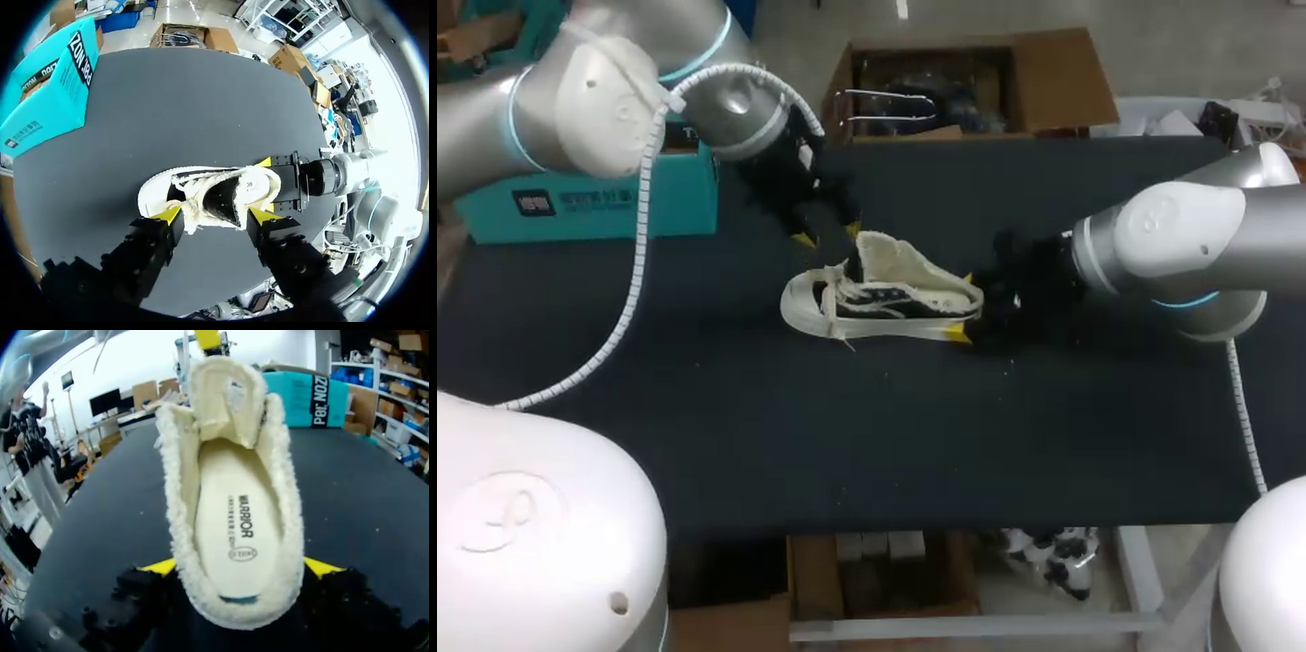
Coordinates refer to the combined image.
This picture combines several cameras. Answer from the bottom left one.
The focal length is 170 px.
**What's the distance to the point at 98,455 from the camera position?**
I'd say 279.9 centimeters.

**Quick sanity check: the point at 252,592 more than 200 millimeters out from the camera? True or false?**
False.

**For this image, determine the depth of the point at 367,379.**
That's 141.0 centimeters.

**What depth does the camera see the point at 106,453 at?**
It's about 249.9 centimeters away.

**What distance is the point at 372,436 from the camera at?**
It's 138.5 centimeters away.

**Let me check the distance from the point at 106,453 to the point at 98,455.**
They're about 55.8 centimeters apart.

